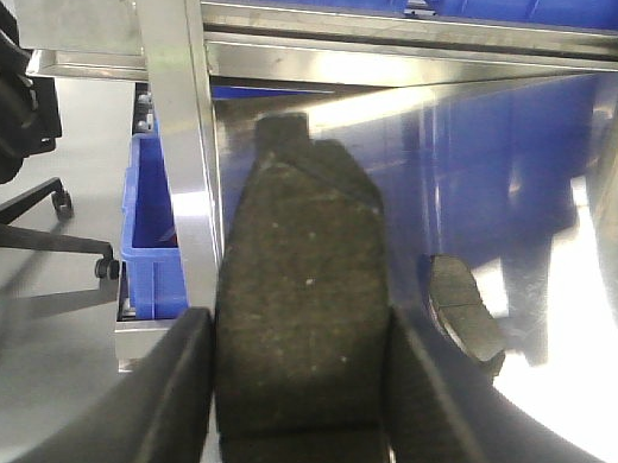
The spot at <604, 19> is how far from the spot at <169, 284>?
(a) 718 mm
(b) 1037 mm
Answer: (a) 718 mm
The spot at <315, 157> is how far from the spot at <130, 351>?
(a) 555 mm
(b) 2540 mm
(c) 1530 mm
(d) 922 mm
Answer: (d) 922 mm
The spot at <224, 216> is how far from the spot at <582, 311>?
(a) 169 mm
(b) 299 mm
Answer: (b) 299 mm
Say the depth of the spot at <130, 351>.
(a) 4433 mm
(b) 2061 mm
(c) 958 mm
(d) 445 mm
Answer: (c) 958 mm
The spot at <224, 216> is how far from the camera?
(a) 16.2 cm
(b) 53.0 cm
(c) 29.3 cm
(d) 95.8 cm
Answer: (b) 53.0 cm
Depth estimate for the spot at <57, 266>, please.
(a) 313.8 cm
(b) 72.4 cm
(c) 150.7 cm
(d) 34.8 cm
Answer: (c) 150.7 cm
